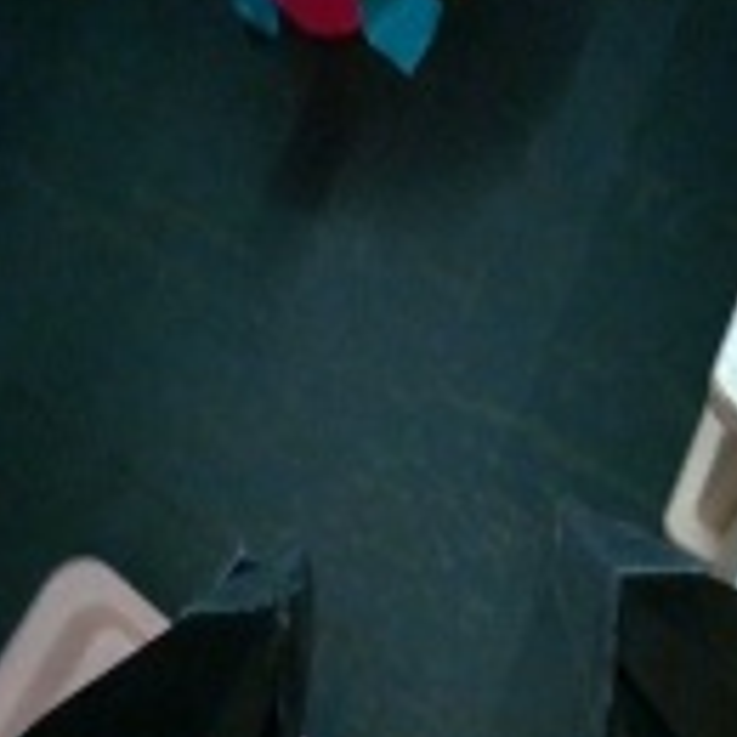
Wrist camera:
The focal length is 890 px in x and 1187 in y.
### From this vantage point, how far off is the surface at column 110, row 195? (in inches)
around 13.7 in

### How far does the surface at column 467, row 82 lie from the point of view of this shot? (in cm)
around 32.4 cm

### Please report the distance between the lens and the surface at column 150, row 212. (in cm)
around 34.1 cm

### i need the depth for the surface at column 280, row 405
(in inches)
around 12.1 in

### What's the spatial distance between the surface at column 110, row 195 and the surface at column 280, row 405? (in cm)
around 9.9 cm

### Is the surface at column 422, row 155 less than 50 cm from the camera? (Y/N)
Y

